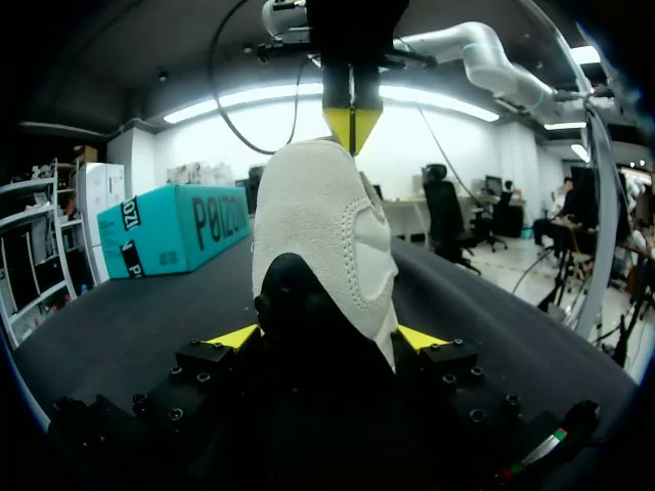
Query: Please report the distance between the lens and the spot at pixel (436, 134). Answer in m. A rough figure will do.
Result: 3.1
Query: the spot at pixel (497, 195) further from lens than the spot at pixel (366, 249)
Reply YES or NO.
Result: YES.
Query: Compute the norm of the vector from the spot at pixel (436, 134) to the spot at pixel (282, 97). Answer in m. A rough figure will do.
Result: 2.7
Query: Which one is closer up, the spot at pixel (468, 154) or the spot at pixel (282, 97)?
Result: spot at pixel (282, 97)
